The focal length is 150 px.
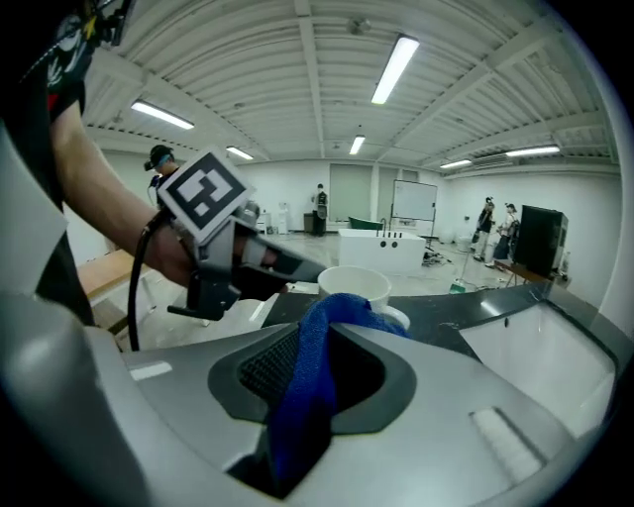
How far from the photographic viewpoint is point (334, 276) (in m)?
0.15

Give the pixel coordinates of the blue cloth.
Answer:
(296, 417)

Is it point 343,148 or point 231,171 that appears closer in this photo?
point 231,171

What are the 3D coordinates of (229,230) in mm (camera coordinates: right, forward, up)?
(-73, 113, 18)

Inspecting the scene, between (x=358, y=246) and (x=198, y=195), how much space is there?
2431 mm

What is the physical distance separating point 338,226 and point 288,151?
2.97m

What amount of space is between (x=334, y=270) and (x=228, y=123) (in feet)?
13.20

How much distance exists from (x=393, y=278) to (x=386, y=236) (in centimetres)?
71.1

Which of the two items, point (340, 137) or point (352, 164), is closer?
point (340, 137)

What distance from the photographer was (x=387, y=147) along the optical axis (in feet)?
11.43

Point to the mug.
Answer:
[353,285]

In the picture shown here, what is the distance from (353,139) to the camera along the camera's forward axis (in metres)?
3.36

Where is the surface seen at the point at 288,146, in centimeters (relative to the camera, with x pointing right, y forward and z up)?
(-84.0, 383.2, 312.4)

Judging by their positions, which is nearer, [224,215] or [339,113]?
[224,215]

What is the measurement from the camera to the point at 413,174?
14.848 ft

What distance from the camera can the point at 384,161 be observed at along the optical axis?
445.9 centimetres

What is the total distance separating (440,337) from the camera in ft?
0.53

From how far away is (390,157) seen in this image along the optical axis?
4201 mm

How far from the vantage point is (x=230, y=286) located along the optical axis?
0.13 m
